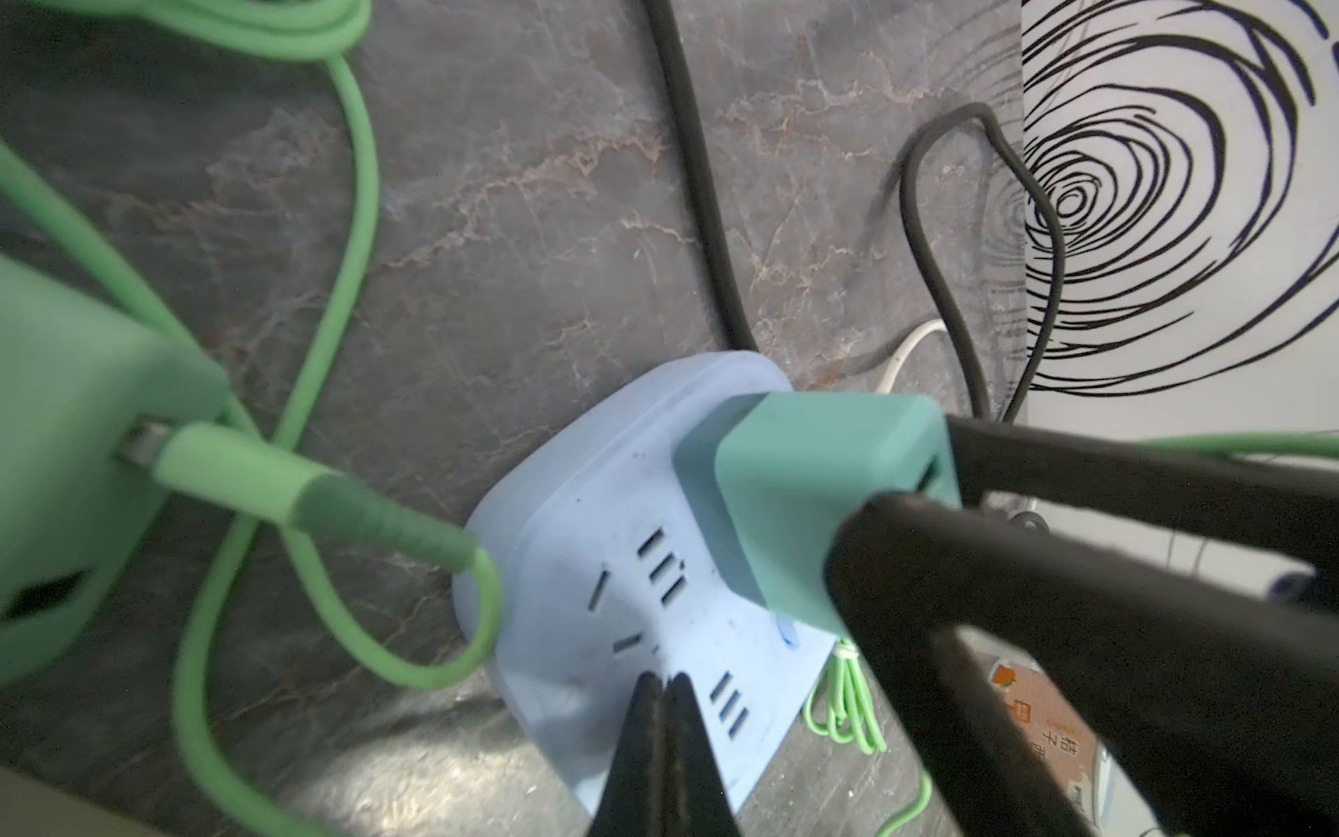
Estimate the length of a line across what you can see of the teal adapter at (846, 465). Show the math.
Real size ≈ 4.5 cm
Edges: (754, 577), (906, 394)
Size in pixels = √((906 - 754)² + (577 - 394)²) = 238 px
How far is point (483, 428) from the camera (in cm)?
10.5
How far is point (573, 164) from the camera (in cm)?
11.8
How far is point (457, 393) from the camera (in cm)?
10.2
